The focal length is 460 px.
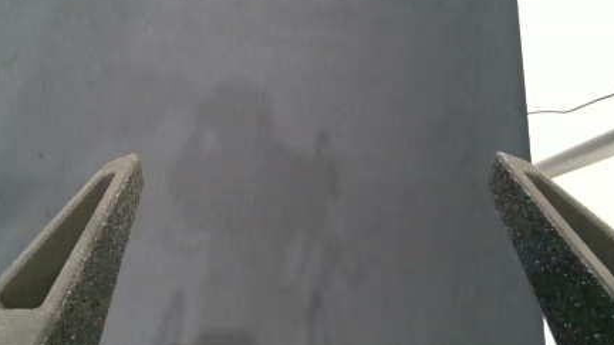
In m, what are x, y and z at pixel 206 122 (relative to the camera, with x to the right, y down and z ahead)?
(-0.080, -0.040, 0.366)

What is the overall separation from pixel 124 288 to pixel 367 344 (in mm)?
183

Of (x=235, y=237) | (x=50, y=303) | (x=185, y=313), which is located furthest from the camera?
(x=235, y=237)

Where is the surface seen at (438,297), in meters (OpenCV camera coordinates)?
(0.102, 0.098, 0.366)

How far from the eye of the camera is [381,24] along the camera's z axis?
42.6 centimetres

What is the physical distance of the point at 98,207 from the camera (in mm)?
96

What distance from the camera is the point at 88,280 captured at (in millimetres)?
85

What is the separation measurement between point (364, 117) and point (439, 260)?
13.2 centimetres

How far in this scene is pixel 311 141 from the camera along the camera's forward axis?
14.98 inches

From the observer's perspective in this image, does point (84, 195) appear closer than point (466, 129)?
Yes

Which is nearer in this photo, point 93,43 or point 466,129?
point 93,43

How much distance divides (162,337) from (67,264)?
0.851 ft

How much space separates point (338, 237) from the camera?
362mm

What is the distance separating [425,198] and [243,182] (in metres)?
0.150

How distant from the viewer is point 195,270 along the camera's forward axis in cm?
33.2

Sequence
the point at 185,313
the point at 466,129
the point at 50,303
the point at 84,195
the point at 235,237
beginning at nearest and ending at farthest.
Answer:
the point at 50,303
the point at 84,195
the point at 185,313
the point at 235,237
the point at 466,129

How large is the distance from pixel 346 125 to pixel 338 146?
0.020 meters

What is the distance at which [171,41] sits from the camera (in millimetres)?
379

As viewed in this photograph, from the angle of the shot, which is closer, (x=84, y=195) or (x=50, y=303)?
(x=50, y=303)

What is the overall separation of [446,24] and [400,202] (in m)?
0.179

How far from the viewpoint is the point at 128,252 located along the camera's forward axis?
0.325m

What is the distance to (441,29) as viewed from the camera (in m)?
0.438

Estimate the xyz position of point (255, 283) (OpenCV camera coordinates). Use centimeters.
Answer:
(-3.9, 8.3, 33.9)
